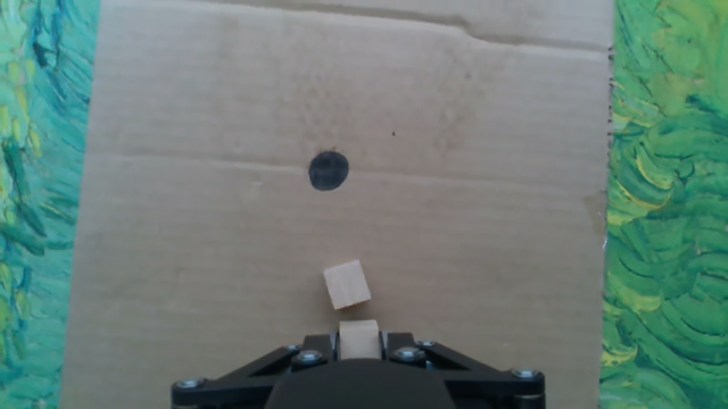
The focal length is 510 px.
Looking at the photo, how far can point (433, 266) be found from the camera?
279 mm

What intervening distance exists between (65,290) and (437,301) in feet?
0.656

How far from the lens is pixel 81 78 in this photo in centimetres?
28.5

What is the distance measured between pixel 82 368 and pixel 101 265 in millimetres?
55

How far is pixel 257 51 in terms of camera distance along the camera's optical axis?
282 mm

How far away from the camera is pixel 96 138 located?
0.279 metres

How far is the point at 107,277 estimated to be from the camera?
275 mm

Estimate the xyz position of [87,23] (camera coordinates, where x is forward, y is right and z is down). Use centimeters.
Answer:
(28.5, -15.5, -9.7)

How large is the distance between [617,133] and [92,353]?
310 millimetres

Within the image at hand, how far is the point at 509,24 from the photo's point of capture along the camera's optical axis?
0.945ft

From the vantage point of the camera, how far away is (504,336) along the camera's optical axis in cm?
27.9

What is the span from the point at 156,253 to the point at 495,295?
0.603ft

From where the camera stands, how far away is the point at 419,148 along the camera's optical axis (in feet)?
0.924

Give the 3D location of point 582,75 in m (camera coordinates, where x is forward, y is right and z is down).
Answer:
(0.289, 0.121, -0.070)

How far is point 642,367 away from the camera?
0.940 feet

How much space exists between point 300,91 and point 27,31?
15.4 cm

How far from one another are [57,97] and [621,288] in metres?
0.330

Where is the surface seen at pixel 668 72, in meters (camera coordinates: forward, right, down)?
(0.295, 0.172, -0.073)
